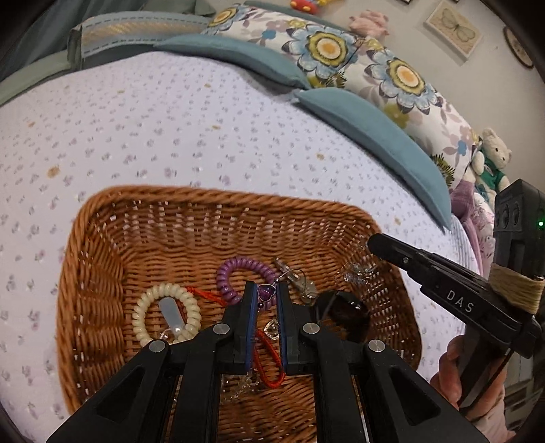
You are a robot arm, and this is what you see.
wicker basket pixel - (218, 204)
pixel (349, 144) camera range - 51.2 cm
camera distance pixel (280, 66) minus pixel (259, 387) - 34.5 cm
